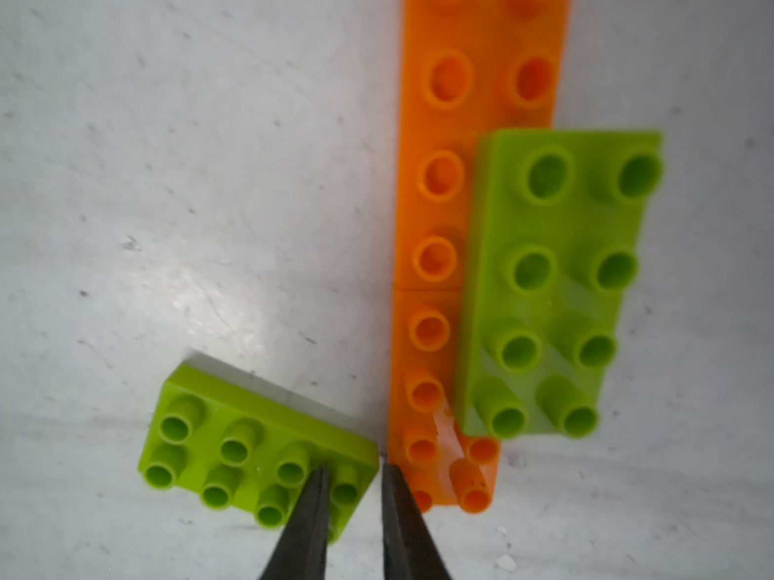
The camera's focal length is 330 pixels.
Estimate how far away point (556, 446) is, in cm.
10.6
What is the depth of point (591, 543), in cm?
11.9
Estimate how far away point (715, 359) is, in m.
0.098
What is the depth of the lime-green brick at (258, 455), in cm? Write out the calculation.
Physical size: about 3.2 cm
Edges: (237, 507), (280, 404)
Size in pixels = sqrt((280 - 237)^2 + (507 - 404)^2) = 112 px
Depth = focal length * physical size / size in pixels = 330 * 3.2 / 112 = 9.4 cm
